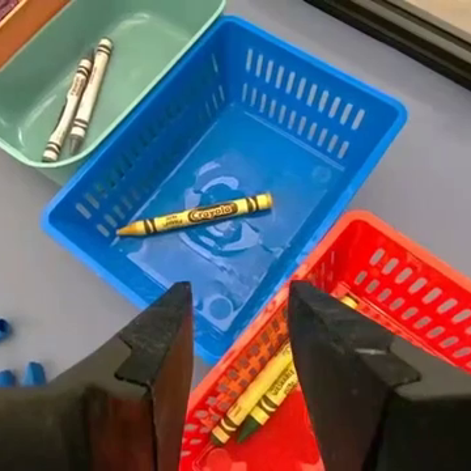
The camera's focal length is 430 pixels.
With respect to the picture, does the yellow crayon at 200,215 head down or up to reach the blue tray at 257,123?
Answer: Up.
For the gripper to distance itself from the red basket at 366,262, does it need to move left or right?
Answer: Left.
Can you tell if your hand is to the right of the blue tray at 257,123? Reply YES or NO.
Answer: NO.
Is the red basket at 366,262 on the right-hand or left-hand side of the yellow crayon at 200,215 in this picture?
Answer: Right.
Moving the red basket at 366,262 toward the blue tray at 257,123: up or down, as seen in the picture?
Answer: Up.
